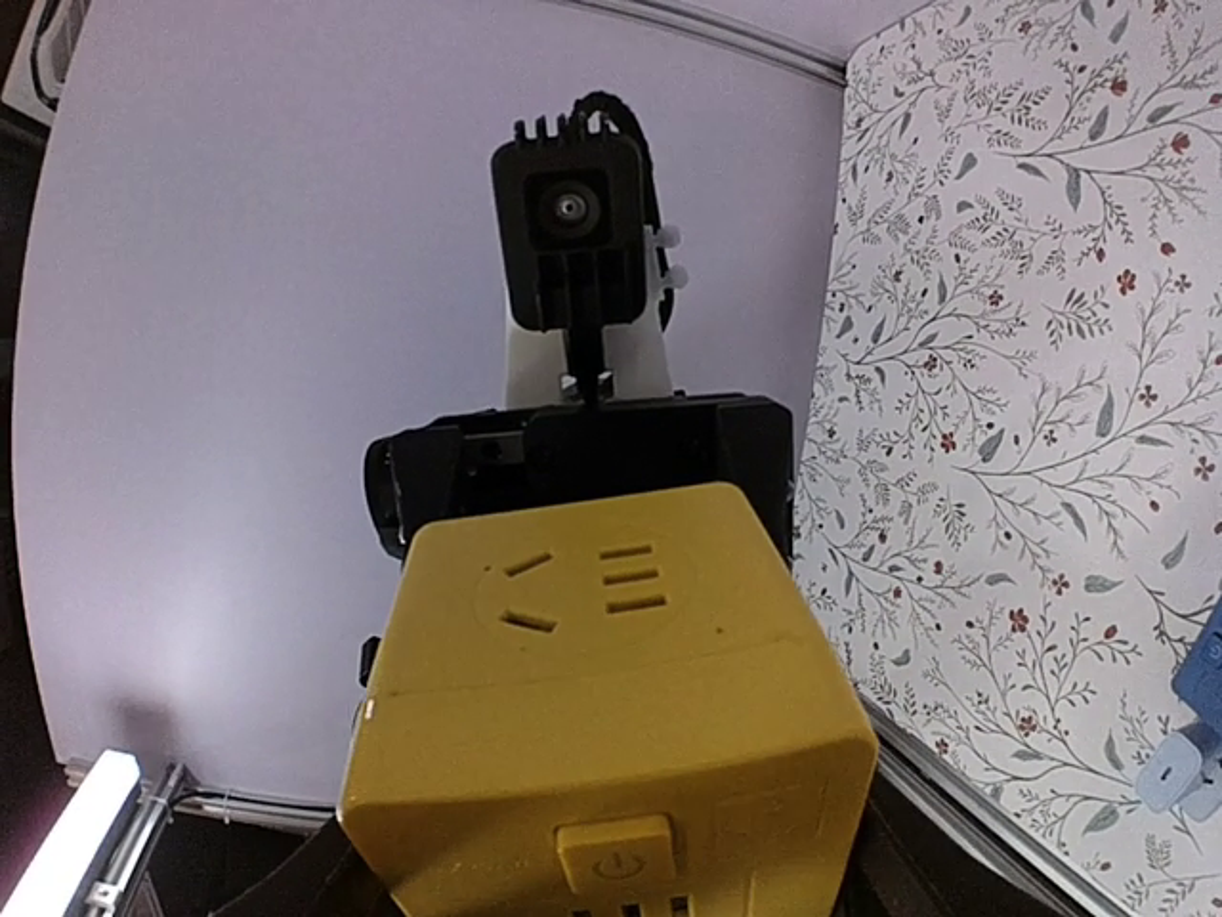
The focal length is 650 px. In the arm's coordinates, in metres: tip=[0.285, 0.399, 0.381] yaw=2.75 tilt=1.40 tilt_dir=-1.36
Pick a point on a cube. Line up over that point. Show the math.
Cube: at (611, 707)
Spot straight below the gripper: right of the picture
Offset right in the picture ≈ 0.036 m (as if seen from straight overhead; perspective puts the point's pixel left of the landing spot)
Offset up in the picture ≈ 0.008 m
Picture right, in the arm's axes = (cos(yaw), sin(yaw)) = (cos(2.75), sin(2.75)) = (-0.924, 0.382)
Picture up, in the arm's axes = (-sin(yaw), cos(yaw)) = (-0.382, -0.924)
Move = offset right × picture right + offset up × picture up = 0.036 × (-0.924, 0.382) + 0.008 × (-0.382, -0.924) = (-0.036, 0.006) m
Target = tip + move = (0.285, 0.399) + (-0.036, 0.006) = (0.249, 0.405) m
Distance to move = √((-0.036)² + 0.006²) = 0.036 m
Lined up before the move (within 0.02 m)? 0.036 ≥ 0.02, so no
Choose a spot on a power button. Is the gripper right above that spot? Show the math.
Power button: at (615, 860)
Spot straight below the gripper: right of the picture
Offset right in the picture ≈ 0.034 m (as if seen from straight overhead; perspective puts the point's pixel left of the landing spot)
Offset up in the picture ≈ -0.009 m
Picture right, in the arm's axes = (cos(yaw), sin(yaw)) = (cos(2.75), sin(2.75)) = (-0.924, 0.382)
Picture up, in the arm's axes = (-sin(yaw), cos(yaw)) = (-0.382, -0.924)
Move = offset right × picture right + offset up × picture up = 0.034 × (-0.924, 0.382) + (-0.009) × (-0.382, -0.924) = (-0.028, 0.021) m
Target = tip + move = (0.285, 0.399) + (-0.028, 0.021) = (0.257, 0.420) m
Distance to move = √((-0.028)² + 0.021²) = 0.035 m
Lined up (within 0.02 m)? 0.035 ≥ 0.02, so no
